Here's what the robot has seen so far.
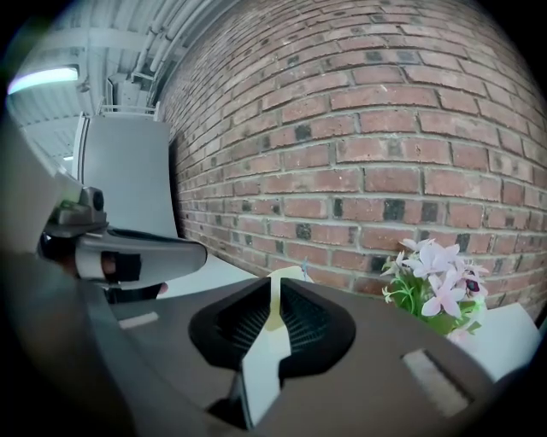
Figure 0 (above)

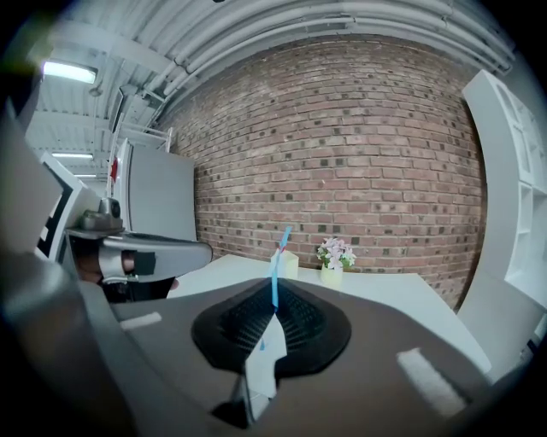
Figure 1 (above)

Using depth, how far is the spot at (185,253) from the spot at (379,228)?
73.8cm.
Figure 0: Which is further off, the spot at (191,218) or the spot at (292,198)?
The spot at (191,218).
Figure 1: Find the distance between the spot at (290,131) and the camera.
65.2cm.
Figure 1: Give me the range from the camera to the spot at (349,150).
55.4cm.
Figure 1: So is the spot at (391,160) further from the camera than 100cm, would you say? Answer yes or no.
No.
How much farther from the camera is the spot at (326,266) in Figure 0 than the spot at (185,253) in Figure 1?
18.2cm.
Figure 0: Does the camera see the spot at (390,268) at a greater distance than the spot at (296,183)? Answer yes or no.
No.
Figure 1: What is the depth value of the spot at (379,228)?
53.7cm.
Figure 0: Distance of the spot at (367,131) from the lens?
18.5cm.
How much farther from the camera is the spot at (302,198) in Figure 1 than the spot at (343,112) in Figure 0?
47.4cm.
